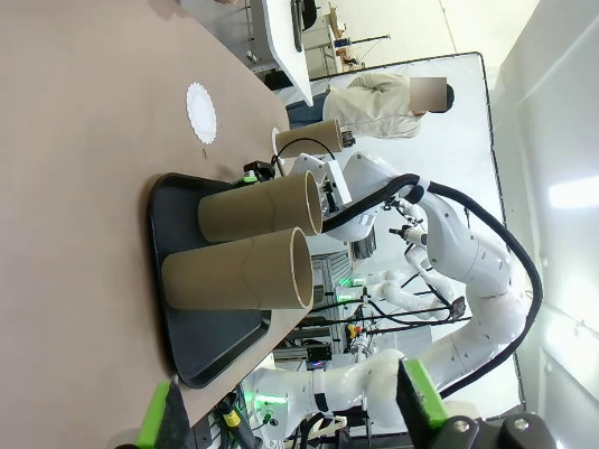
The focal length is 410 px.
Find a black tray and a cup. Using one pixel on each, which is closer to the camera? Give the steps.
Black tray: at (204, 340), depth ≈ 50.8 cm
Cup: at (263, 271), depth ≈ 38.3 cm
Compare the depths: 38.3 < 50.8
Answer: cup
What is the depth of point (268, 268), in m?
0.382
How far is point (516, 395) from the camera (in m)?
3.184
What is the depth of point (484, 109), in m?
3.237
